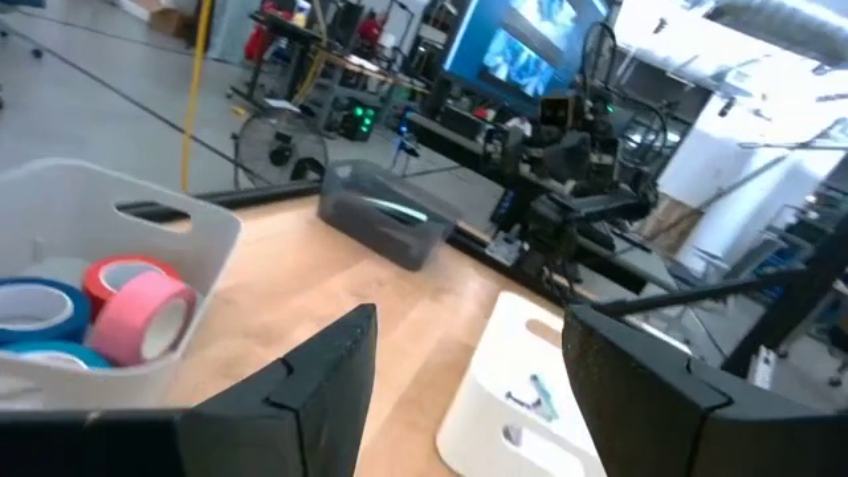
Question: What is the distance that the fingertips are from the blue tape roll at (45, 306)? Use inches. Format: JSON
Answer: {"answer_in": 11.7}

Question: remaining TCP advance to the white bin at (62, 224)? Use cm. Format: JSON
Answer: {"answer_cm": 21.1}

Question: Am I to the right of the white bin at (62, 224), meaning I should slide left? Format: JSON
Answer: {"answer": true}

